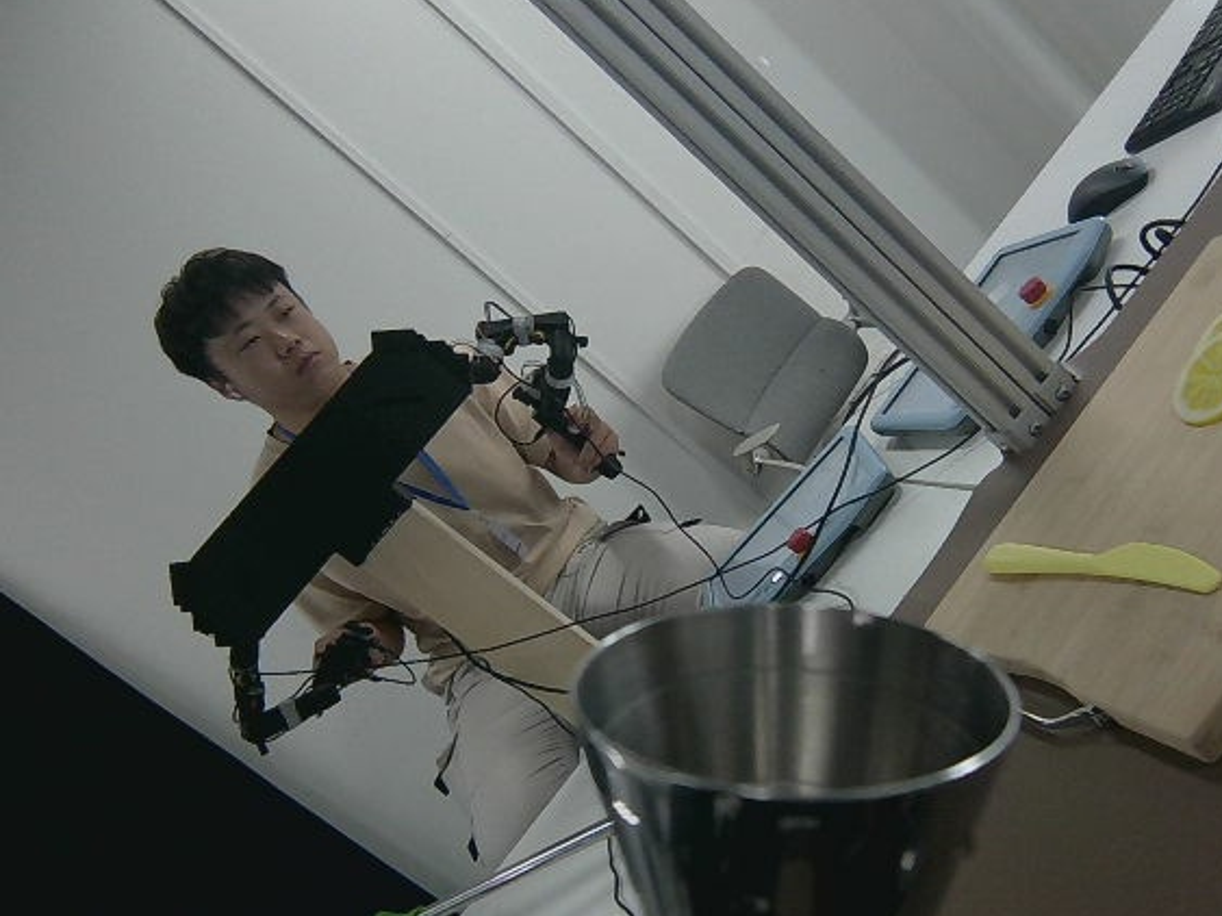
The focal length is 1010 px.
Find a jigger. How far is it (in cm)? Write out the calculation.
Position in the image: (749, 851)
Edges: (604, 798), (982, 798)
Span in pixels = 982 − 604 = 378 px
Actual span ≈ 8.5 cm
Distance from the camera = focal length × actual span / span in pixels = 1010 × 8.5 / 378 = 22.7 cm
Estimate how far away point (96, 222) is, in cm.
227.3
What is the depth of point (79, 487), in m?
2.256
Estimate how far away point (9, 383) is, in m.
2.219
